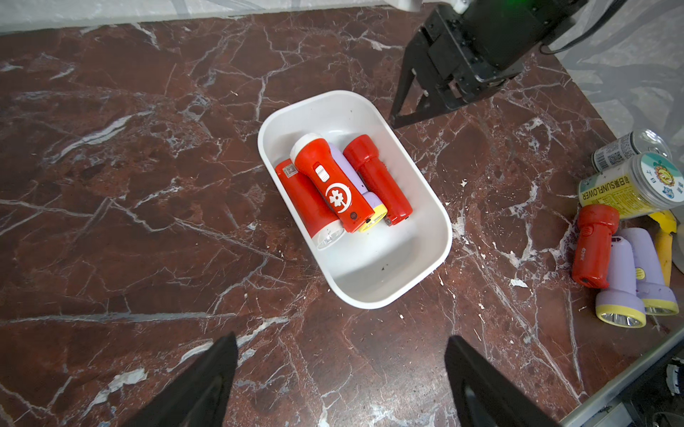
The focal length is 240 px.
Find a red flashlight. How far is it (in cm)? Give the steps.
Pixel: (591, 248)
Edges: (587, 287), (601, 204)
Apparent size = √((601 - 587)² + (287 - 204)²) = 84 px
Physical size ≈ 12.6 cm
Depth = focal length · physical size / apparent size = 240 · 12.6 / 84 = 36.0 cm
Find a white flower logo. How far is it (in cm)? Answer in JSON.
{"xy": [336, 199], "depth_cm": 27.2}
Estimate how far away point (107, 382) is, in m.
0.234
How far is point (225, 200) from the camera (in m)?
0.313
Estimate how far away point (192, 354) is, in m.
0.254
